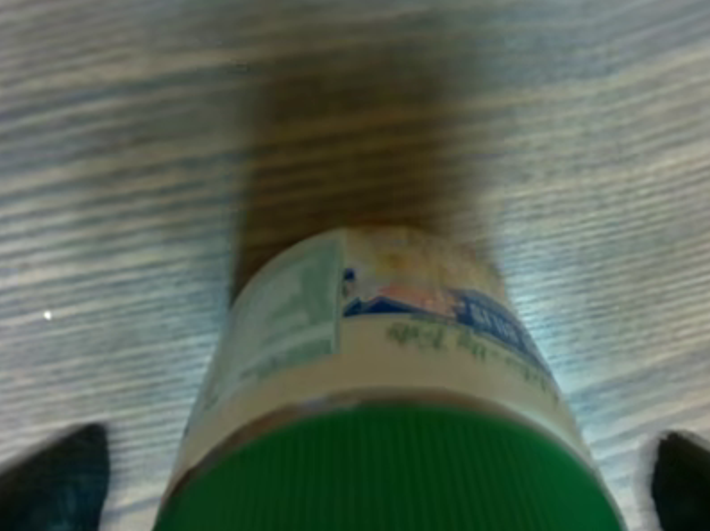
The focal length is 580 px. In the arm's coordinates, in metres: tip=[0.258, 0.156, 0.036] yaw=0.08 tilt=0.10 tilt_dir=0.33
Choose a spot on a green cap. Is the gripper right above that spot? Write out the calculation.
Green cap: pixel (390, 488)
Going straight down, the gripper lands at: (368, 320)
Error right in the image ≈ -0.001 m
Error up in the image ≈ 0.021 m, ignoring height (the point only appears below the landing spot because of the viewpoint)
Image right, in the arm's axes = (cos(yaw), sin(yaw)) = (cos(0.08), sin(0.08)) = (0.997, 0.080)
Image up, in the arm's axes = (-sin(yaw), cos(yaw)) = (-0.080, 0.997)
Move = error right × image right + error up × image up = -0.001 × (0.997, 0.080) + 0.021 × (-0.080, 0.997) = (-0.003, 0.021) m
Target = tip + move = (0.258, 0.156) + (-0.003, 0.021) = (0.255, 0.177) m
Length of the move = √((-0.003)² + 0.021²) = 0.021 m
Lined up (within 0.02 m)? 0.021 ≥ 0.02, so no
